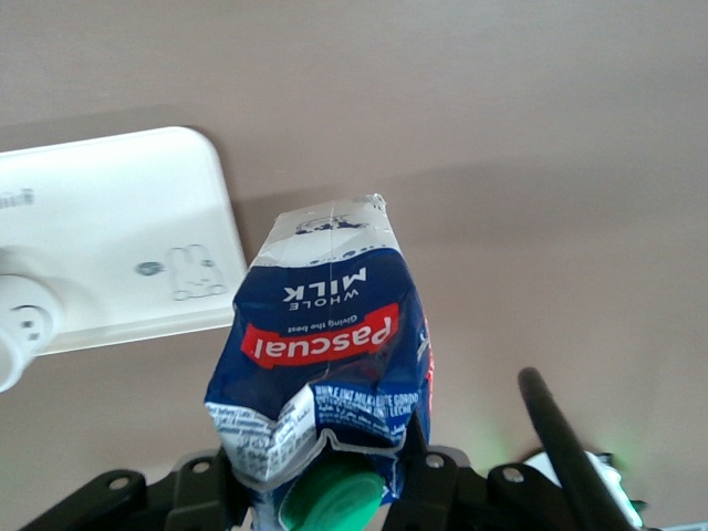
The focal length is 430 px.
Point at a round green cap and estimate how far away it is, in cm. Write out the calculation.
Location: (337, 492)
Edges: (289, 491), (382, 491)
Size in the image = 382 - 289 = 93 px
Physical size ≈ 2.6 cm
Distance from the camera = focal length · physical size / size in the image = 430 · 2.6 / 93 = 12.0 cm
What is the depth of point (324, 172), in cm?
43.7
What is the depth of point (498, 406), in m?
0.586
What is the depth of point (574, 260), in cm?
50.2
